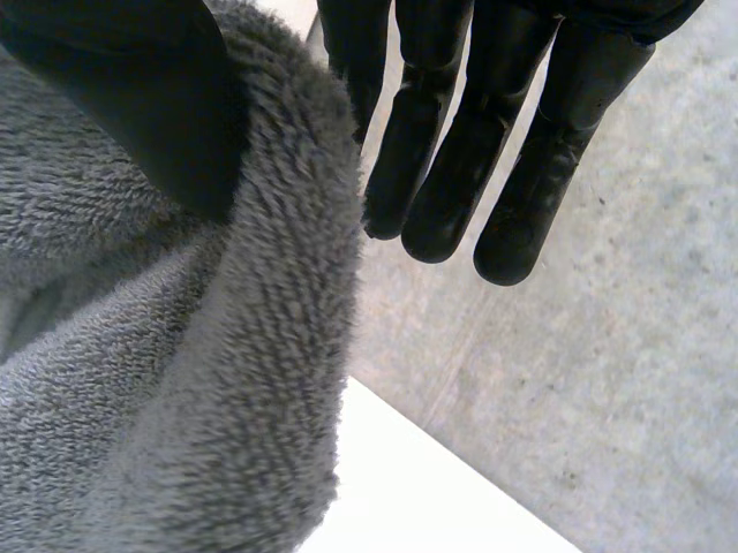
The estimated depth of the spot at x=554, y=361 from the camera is 62.9 cm.
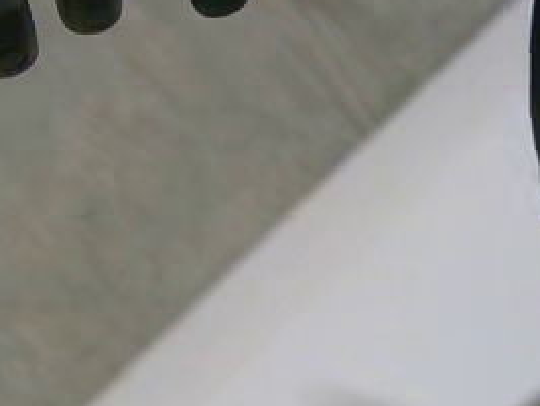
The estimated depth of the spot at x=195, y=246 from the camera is 59.0 cm.
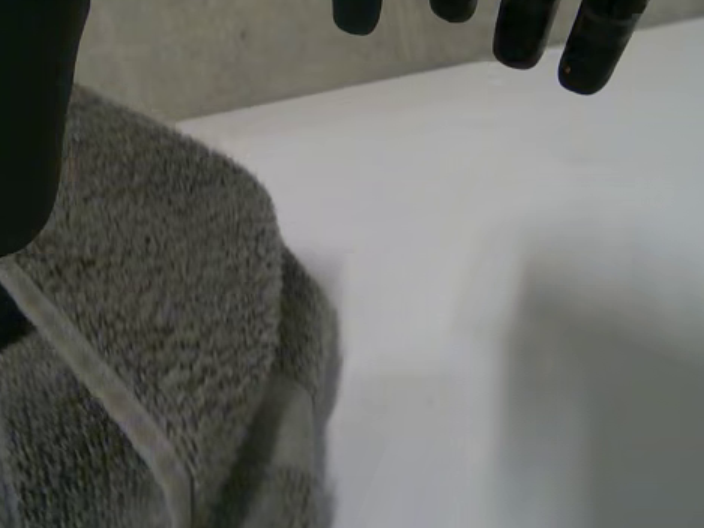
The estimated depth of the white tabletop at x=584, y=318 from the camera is 35.2 cm.
